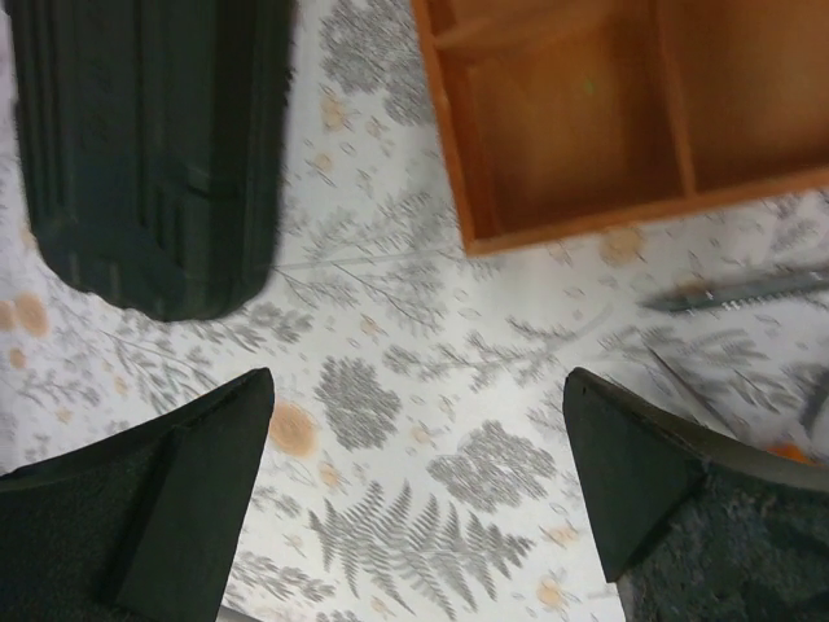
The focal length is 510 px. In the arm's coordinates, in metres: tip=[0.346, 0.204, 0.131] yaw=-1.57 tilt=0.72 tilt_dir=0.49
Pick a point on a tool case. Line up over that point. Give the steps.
Tool case: pixel (150, 100)
Spot straight below the gripper: (512, 297)
Error right in the picture ≈ -0.159 m
Error up in the picture ≈ 0.095 m
Picture right, in the arm's axes = (cos(yaw), sin(yaw)) = (cos(-1.57), sin(-1.57)) = (0.001, -1.000)
Picture up, in the arm's axes = (-sin(yaw), cos(yaw)) = (1.000, 0.001)
Move = error right · picture right + error up · picture up = -0.159 · (0.001, -1.000) + 0.095 · (1.000, 0.001) = (0.095, 0.159) m
Goal = tip + move = (0.346, 0.204) + (0.095, 0.159) = (0.441, 0.363) m
Length of the move = √(0.095² + 0.159²) = 0.185 m
Lined up already (within 0.02 m)? 0.185 ≥ 0.02, so no
